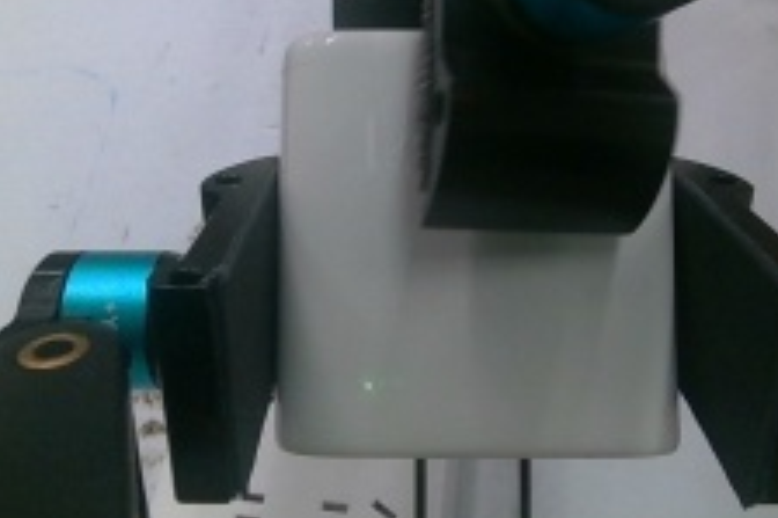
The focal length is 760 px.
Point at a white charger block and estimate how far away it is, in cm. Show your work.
Pixel: (477, 342)
Opposite edges: (283, 245), (672, 245)
Span in pixels = 672 - 283 = 389 px
Physical span: about 4.8 cm
Distance = focal length * physical span / span in pixels = 760 * 4.8 / 389 = 9.4 cm
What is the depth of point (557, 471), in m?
0.233
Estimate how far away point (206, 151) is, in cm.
31.8
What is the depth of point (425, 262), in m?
0.092
